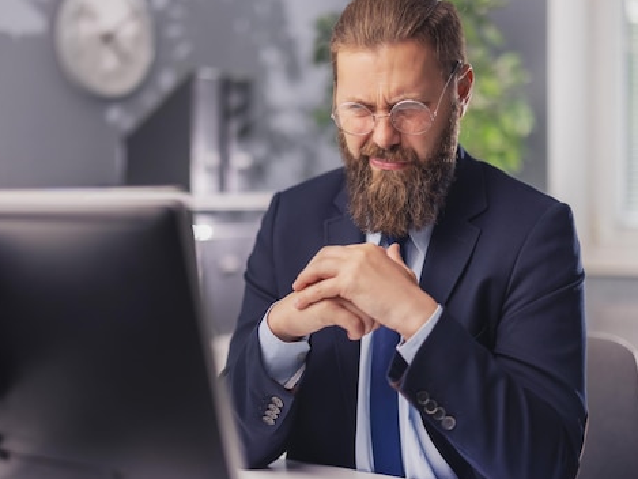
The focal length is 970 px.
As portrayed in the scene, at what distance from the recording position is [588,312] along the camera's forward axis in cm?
362

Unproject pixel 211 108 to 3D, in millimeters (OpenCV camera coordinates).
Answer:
(-361, -441, 3264)

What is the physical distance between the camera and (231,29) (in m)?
3.77

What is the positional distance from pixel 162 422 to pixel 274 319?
495 mm

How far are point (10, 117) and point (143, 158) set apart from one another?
0.48m

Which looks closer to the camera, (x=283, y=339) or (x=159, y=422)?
(x=159, y=422)

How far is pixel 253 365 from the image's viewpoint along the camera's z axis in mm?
1410

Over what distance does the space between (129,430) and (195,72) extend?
2.74 meters

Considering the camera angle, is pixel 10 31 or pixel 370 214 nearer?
pixel 370 214

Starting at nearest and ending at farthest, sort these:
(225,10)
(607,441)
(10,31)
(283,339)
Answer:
(283,339), (607,441), (10,31), (225,10)

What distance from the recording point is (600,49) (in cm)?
375

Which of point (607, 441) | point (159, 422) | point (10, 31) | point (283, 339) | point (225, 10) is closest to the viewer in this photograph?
point (159, 422)

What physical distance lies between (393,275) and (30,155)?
6.60 ft

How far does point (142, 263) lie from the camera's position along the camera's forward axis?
842mm

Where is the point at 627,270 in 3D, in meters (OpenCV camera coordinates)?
(1.13, 0.11, 3.58)

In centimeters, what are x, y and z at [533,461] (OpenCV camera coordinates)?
(28, 29, 129)

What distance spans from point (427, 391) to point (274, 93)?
2.77 metres

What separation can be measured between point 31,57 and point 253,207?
0.87m

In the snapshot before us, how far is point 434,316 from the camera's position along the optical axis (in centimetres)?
129

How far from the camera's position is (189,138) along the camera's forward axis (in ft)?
10.6

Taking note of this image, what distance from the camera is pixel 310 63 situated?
404 centimetres

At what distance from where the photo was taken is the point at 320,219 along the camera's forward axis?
5.42 ft

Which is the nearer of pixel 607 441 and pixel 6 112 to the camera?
pixel 607 441
